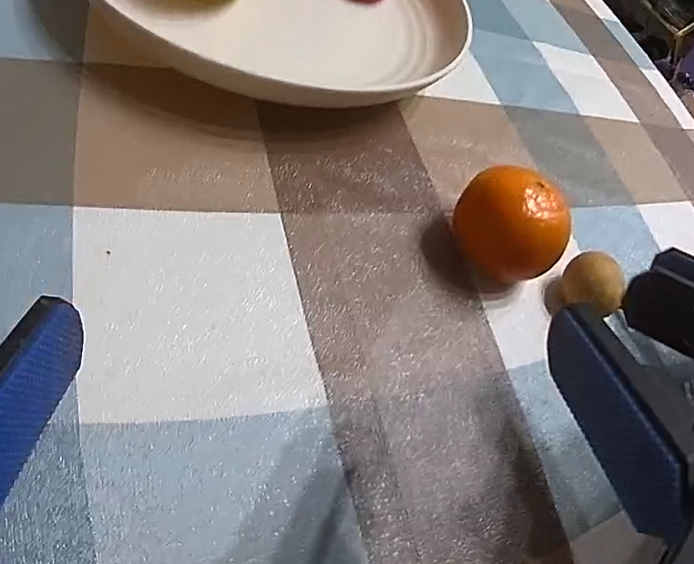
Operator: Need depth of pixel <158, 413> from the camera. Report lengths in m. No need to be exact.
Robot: 0.15 meters
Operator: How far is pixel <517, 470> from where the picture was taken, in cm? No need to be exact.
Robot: 19 centimeters
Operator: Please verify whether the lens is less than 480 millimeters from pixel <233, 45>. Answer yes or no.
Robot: yes
